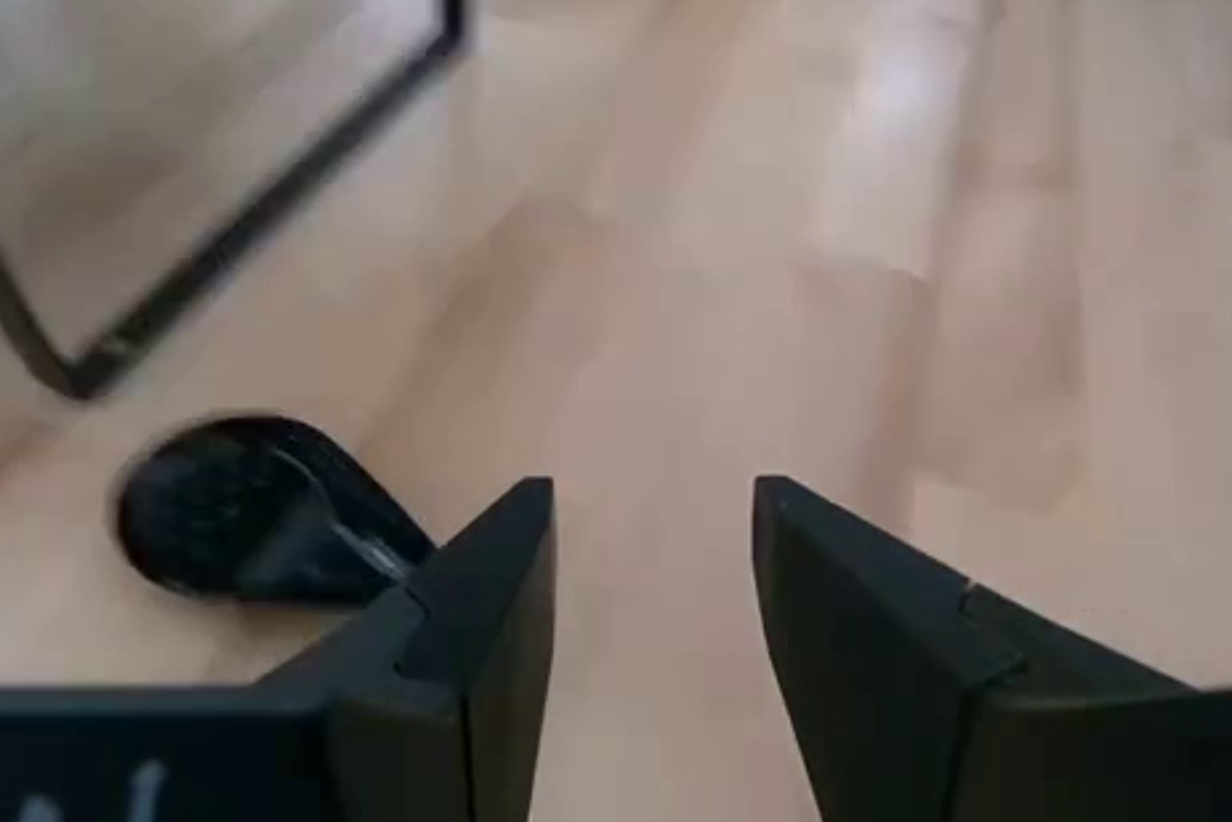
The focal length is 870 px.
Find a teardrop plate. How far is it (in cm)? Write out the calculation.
Location: (243, 512)
Edges: (115, 510), (403, 510)
Apparent size = 403 - 115 = 288 px
True size: about 6.8 cm
Depth = focal length * true size / apparent size = 870 * 6.8 / 288 = 20.5 cm
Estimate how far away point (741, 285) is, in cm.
27.7
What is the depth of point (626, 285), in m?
0.273
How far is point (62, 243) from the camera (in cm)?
26.4
